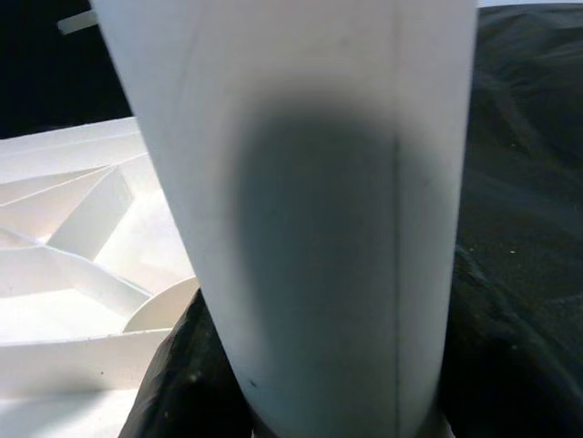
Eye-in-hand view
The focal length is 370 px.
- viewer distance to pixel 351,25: 41 mm
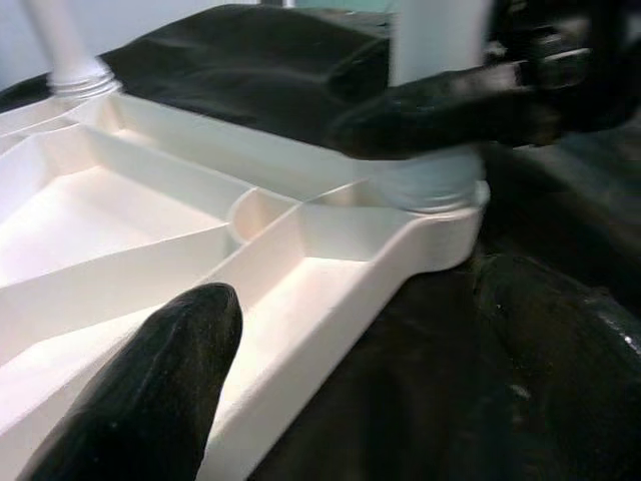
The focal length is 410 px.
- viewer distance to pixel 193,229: 220 mm
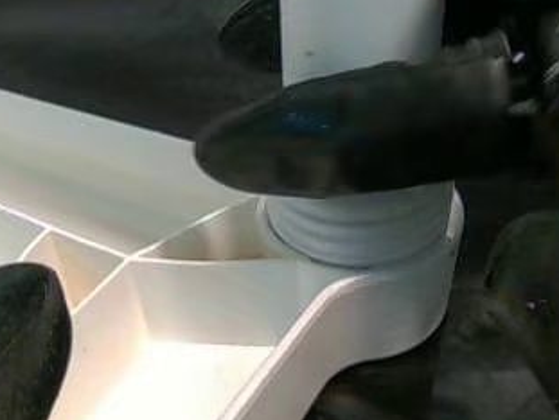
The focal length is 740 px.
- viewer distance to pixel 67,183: 242 mm
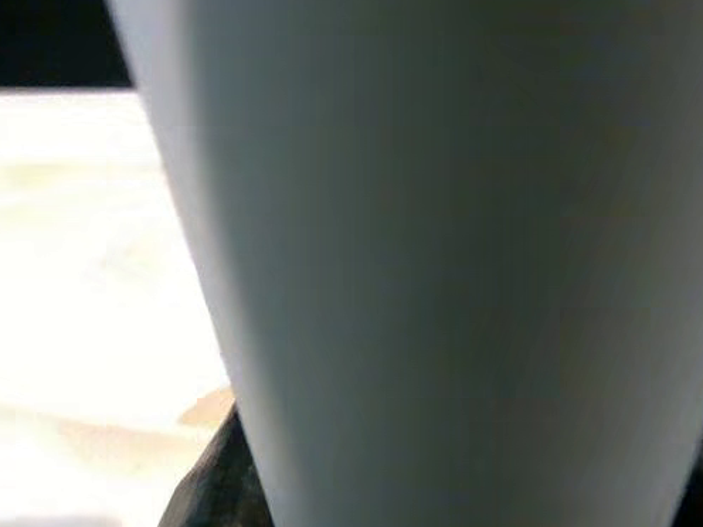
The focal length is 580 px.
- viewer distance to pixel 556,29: 36 mm
